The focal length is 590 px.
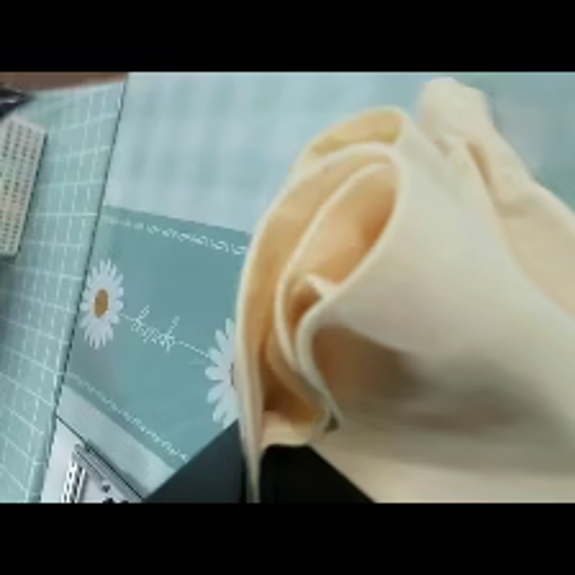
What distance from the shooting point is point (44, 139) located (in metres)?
1.041

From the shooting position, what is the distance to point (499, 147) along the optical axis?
0.389 meters

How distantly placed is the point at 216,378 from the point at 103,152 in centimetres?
43.7

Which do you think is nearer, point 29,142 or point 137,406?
point 137,406

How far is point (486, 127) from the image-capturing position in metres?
0.400

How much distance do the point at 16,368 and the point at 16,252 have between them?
0.219m

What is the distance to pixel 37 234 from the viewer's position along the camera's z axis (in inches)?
40.26

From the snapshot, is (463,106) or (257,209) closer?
(463,106)

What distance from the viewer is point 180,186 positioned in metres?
0.693

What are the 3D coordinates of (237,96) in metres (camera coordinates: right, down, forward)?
(-0.013, -0.238, 0.628)

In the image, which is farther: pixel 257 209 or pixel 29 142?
pixel 29 142

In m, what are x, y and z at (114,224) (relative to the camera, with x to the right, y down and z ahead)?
(-0.186, -0.131, 0.809)

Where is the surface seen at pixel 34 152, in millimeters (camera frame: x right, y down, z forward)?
(-384, -298, 1054)

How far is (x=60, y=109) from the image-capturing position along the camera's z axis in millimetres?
1000

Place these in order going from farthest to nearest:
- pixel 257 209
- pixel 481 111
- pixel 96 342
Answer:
pixel 96 342
pixel 257 209
pixel 481 111

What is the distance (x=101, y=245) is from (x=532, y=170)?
0.599 metres

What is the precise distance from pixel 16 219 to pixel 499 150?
35.67 inches

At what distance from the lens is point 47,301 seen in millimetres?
957

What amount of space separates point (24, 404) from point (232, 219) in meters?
0.571

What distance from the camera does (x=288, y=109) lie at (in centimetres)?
56.5

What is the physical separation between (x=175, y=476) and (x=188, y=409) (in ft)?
1.607

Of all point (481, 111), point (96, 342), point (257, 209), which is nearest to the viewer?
point (481, 111)

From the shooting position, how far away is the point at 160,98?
750 mm
